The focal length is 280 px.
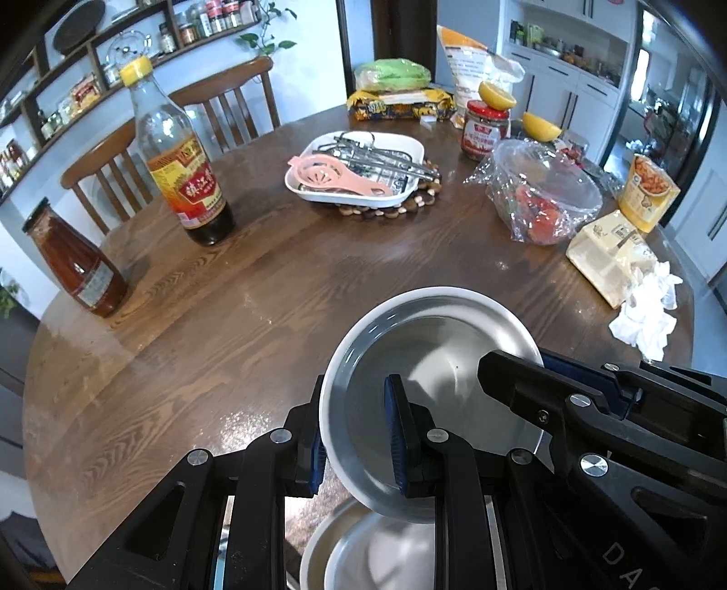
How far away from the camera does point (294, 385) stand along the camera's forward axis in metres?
0.21

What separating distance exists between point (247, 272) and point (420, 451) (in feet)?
0.85

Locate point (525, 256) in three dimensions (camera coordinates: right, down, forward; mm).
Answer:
(180, -59, 265)

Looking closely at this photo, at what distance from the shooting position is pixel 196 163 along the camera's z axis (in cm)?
22.0

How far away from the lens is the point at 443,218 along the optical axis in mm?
299

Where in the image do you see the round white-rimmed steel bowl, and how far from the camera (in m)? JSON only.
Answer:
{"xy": [436, 362], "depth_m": 0.130}

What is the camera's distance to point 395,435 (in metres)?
0.08

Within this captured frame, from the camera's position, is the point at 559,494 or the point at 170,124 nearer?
the point at 559,494

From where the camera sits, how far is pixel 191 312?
25.6cm

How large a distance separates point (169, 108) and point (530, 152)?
396mm

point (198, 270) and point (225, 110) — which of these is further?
point (225, 110)

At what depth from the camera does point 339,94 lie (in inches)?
47.18

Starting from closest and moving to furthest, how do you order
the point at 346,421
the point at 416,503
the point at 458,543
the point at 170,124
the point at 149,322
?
1. the point at 458,543
2. the point at 416,503
3. the point at 346,421
4. the point at 170,124
5. the point at 149,322

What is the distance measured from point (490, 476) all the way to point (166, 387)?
0.895ft

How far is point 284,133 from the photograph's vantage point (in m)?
0.46

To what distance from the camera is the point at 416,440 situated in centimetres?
7.6

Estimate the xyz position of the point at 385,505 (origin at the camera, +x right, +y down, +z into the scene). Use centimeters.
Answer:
(0.8, 6.2, 7.3)

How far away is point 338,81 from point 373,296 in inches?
59.51
